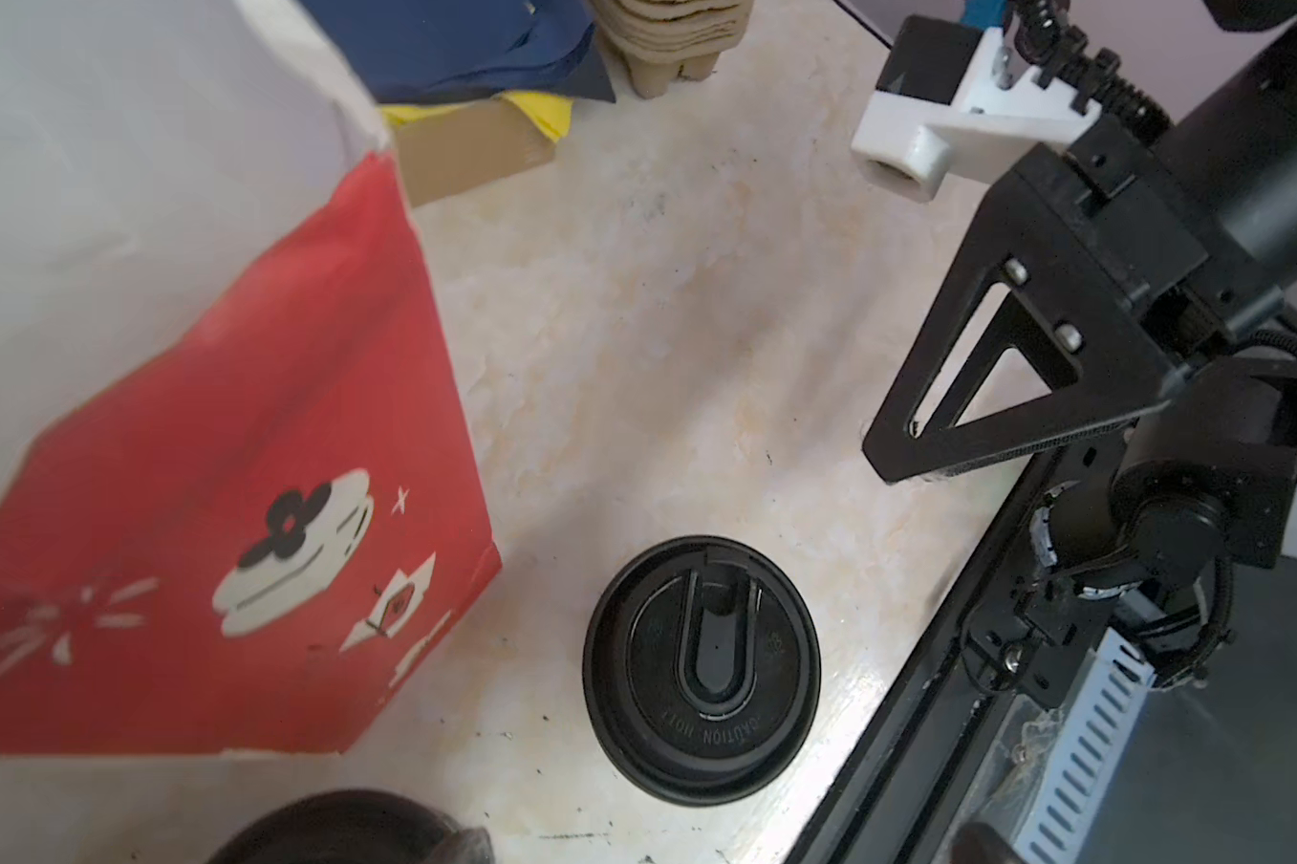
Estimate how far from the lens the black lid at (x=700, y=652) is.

22.3 centimetres from the camera.

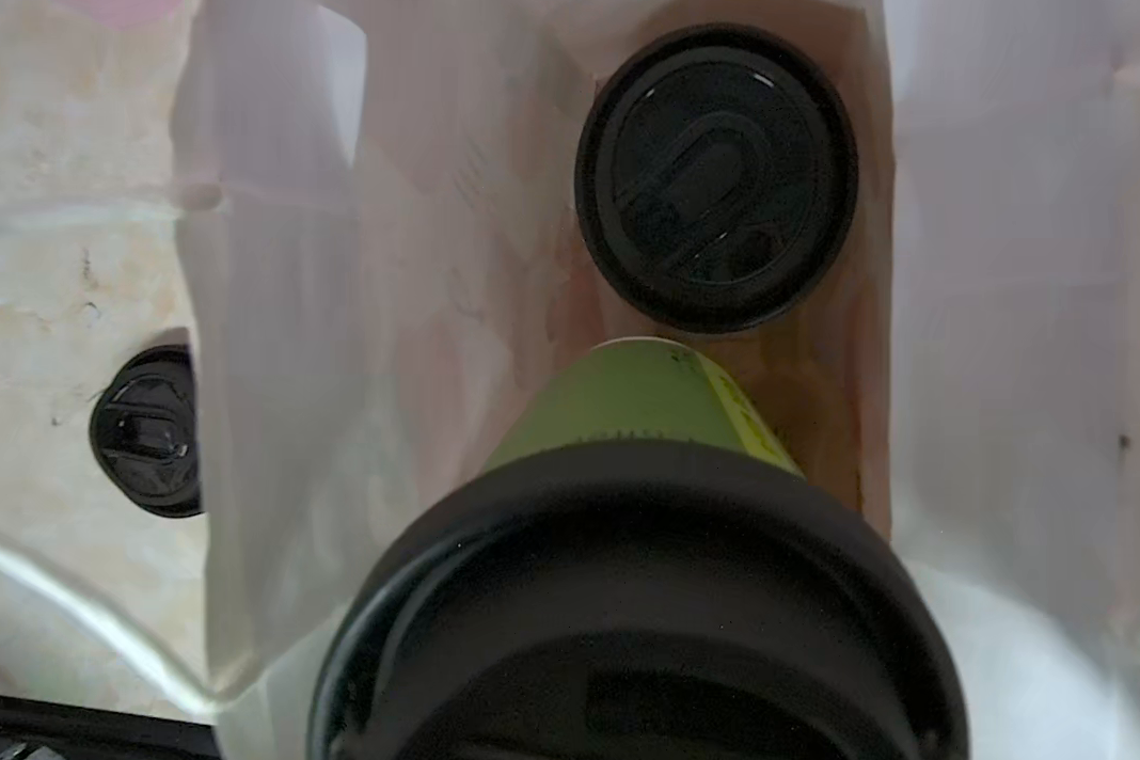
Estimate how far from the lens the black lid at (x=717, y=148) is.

21.1 centimetres from the camera.

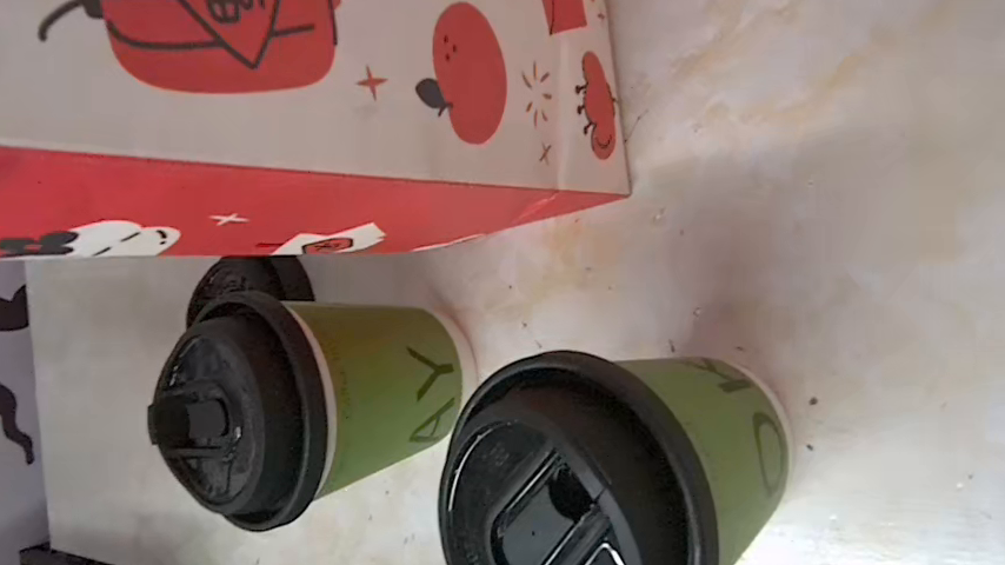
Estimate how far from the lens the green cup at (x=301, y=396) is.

29.6 centimetres from the camera.

